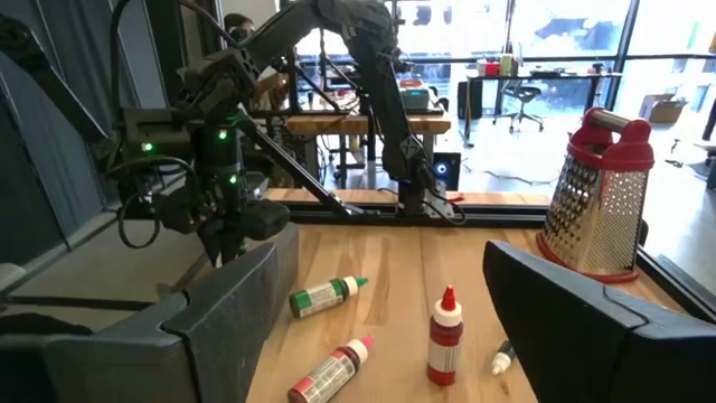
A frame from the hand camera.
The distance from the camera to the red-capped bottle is 369 millimetres.
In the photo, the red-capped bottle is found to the right of the gripper.
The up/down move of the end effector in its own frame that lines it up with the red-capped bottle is 207 millimetres down.
